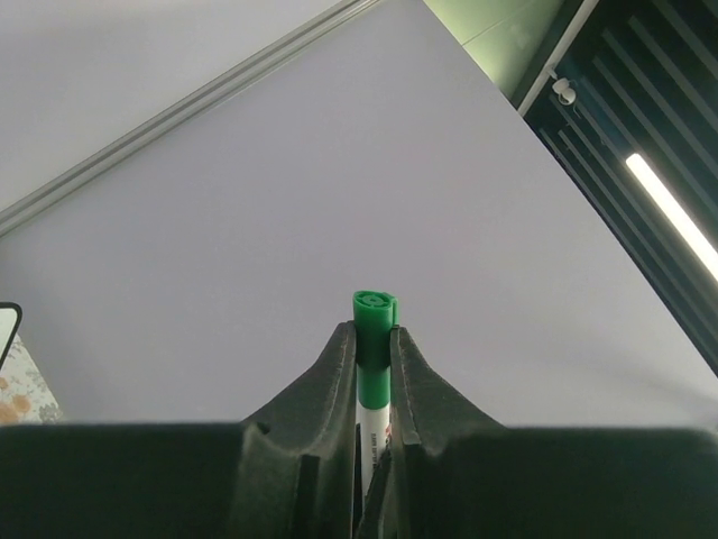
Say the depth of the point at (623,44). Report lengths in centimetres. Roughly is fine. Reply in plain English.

The point at (623,44) sits 252 cm from the camera.

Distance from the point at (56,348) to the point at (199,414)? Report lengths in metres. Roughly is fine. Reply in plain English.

Measured in 3D, the distance from the point at (199,414) to the point at (56,348) is 0.28 m.

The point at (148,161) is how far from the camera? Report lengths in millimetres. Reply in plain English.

Seen from the camera, the point at (148,161) lies at a depth of 922 mm.

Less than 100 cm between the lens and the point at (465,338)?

Yes

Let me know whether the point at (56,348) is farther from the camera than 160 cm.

No

